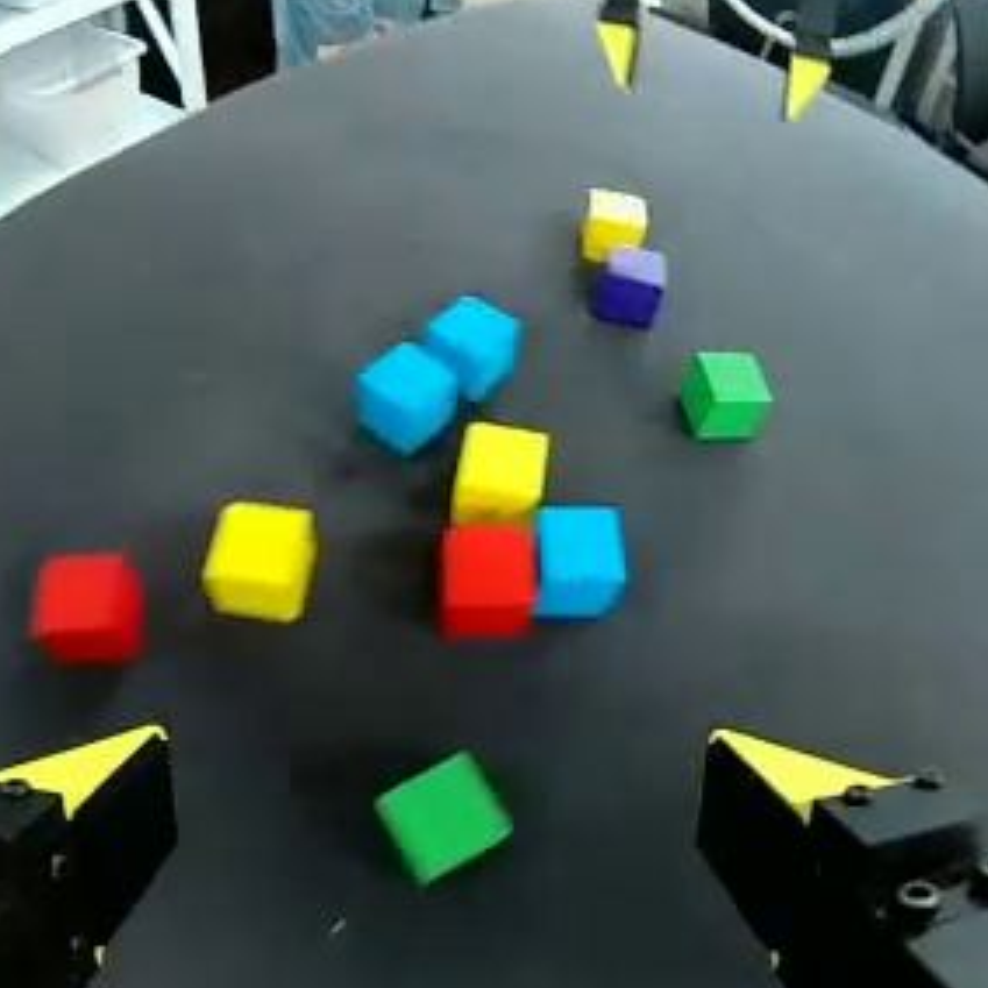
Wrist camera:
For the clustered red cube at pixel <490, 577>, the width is 3.3 centimeters.
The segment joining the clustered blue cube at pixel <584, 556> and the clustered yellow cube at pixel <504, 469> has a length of 4.7 centimeters.
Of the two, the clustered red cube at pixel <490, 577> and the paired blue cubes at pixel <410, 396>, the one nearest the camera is the clustered red cube.
